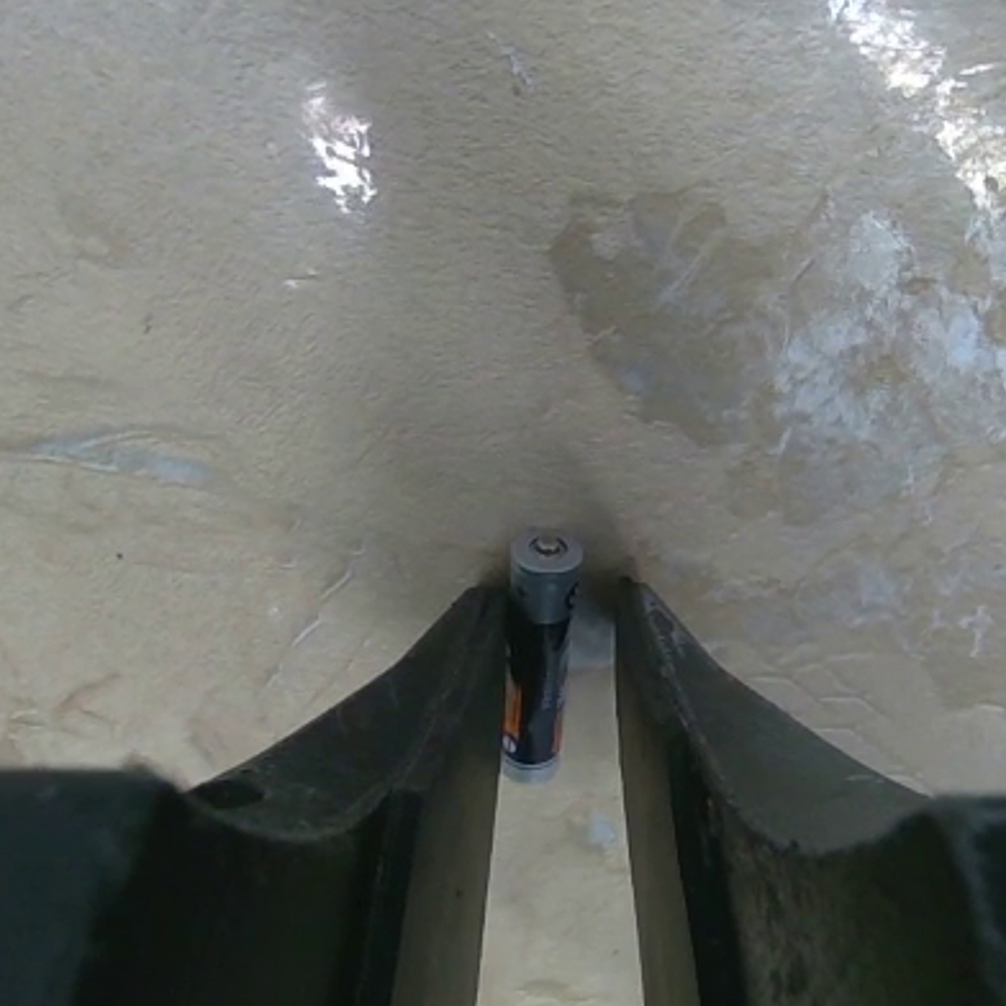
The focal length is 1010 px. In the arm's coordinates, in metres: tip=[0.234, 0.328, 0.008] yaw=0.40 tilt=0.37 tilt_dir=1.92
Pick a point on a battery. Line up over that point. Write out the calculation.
Battery: at (545, 565)
Where the gripper would land: (552, 601)
Offset right in the image ≈ -0.001 m
Offset up in the image ≈ 0.009 m
Image right, in the arm's axes = (cos(yaw), sin(yaw)) = (cos(0.40), sin(0.40)) = (0.921, 0.389)
Image up, in the arm's axes = (-sin(yaw), cos(yaw)) = (-0.389, 0.921)
Move = offset right * image right + offset up * image up = -0.001 * (0.921, 0.389) + 0.009 * (-0.389, 0.921) = (-0.004, 0.008) m
Goal = tip + move = (0.234, 0.328) + (-0.004, 0.008) = (0.230, 0.336) m
Length of the move = sqrt((-0.004)^2 + 0.008^2) = 0.009 m
Lined up before the move (within 0.02 m)? 0.009 < 0.02, so yes
